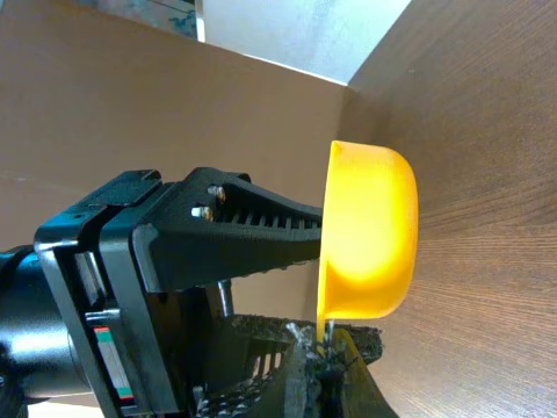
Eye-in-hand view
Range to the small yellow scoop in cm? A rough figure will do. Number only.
9
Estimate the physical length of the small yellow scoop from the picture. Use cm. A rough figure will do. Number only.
4
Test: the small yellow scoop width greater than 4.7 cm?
no
